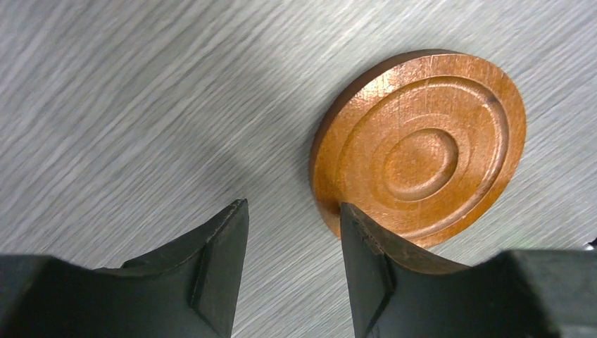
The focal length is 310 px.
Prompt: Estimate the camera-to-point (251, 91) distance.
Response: Point (251, 91) is at a depth of 0.13 m.

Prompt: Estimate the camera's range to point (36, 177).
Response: Along the camera's viewing axis, point (36, 177) is 0.13 m out.

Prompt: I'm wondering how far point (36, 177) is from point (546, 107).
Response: As the crow flies, point (546, 107) to point (36, 177) is 0.25 m.

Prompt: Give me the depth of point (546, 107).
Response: The range from the camera to point (546, 107) is 0.16 m.

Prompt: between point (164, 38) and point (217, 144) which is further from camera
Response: Of point (164, 38) and point (217, 144), the camera is farther from point (217, 144).

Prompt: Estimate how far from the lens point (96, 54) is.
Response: Relative to the camera, point (96, 54) sits at a depth of 0.11 m.

